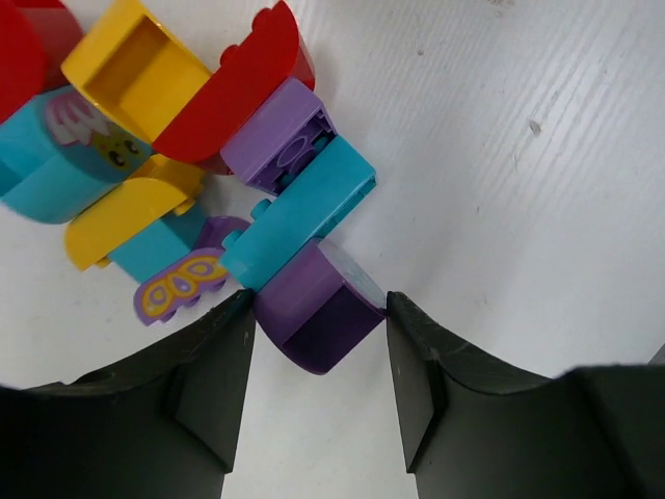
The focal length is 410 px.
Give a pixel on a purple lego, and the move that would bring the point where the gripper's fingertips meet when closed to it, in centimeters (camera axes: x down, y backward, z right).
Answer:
(312, 317), offset (0.5, 1.2, -0.2)

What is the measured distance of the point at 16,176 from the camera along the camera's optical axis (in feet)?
0.464

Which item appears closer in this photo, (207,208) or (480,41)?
(480,41)

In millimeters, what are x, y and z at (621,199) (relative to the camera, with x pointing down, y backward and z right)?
(-26, -183, 130)

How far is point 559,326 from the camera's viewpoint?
20.8 cm

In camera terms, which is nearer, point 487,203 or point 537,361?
point 487,203

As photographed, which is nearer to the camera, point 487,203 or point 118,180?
point 118,180

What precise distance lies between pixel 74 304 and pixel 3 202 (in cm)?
10.3

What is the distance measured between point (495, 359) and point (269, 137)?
0.085 m

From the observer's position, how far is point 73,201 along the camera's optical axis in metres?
0.149

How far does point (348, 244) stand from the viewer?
0.661 feet

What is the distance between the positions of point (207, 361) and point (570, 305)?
0.184 meters

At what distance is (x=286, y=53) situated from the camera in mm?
127

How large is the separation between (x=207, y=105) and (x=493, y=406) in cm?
11.7

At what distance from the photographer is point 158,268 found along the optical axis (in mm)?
176

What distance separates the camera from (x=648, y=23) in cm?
15.9

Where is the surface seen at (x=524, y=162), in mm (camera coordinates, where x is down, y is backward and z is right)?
(-41, -181, 84)

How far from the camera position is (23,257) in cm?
21.9
